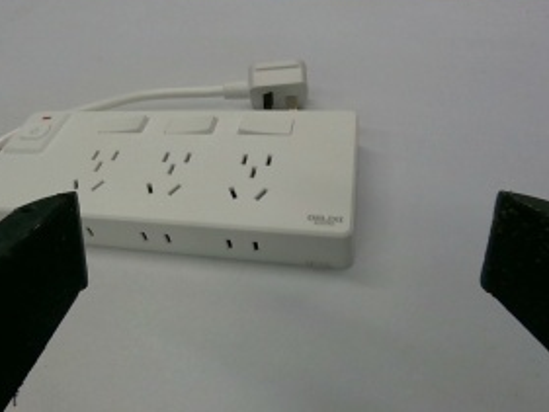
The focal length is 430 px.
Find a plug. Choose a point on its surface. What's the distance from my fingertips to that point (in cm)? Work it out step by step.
Where the fingertips would meet: pixel (277, 202), depth ≈ 11.2 cm
Plug: pixel (276, 77), depth ≈ 25.4 cm
Ahead = object depth − fingertip depth = 25.4 − 11.2 = 14.2 cm
Right of the fingertips ≈ 1.1 cm
Down from the fingertips ≈ -6.6 cm
Total distance = √(ahead² + right² + down²) = √(14.2² + 1.1² + (-6.6)²) = 15.7 cm
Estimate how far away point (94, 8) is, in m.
0.468
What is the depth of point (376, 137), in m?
0.250
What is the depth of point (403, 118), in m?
0.258
